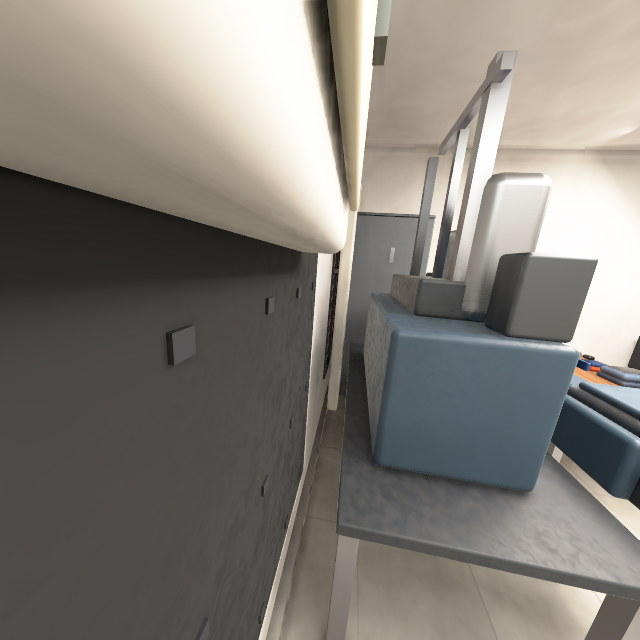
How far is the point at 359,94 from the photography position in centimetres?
13.7

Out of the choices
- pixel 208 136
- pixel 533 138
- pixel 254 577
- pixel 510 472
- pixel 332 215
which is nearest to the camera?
pixel 208 136

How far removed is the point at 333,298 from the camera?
2376 mm

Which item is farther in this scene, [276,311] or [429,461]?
[429,461]

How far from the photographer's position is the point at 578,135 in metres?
2.426

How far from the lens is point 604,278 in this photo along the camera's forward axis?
2904 millimetres

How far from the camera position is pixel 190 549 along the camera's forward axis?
0.740 ft

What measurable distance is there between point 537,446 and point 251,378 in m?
1.106

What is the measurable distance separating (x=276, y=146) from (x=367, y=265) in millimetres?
2550

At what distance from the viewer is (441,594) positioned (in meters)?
1.164

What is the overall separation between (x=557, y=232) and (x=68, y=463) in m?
4.225

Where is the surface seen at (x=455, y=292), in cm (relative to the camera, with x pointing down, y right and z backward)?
(-12.4, 61.3, -107.5)

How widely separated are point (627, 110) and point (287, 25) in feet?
12.160

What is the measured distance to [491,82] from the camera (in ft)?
2.978

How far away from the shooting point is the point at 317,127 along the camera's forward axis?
12.3 cm

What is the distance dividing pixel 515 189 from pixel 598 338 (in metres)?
3.600

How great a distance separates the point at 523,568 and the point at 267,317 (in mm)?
1052

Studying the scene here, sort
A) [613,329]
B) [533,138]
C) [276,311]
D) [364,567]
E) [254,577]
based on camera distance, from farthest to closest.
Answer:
[613,329] → [533,138] → [364,567] → [254,577] → [276,311]

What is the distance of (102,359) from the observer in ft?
0.412

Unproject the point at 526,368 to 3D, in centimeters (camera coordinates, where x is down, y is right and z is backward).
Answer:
(16.6, 70.8, -81.5)

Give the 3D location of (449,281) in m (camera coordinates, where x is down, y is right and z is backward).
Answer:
(-0.174, 0.587, -1.076)

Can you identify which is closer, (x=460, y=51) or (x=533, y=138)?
(x=460, y=51)

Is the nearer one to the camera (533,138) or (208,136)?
(208,136)
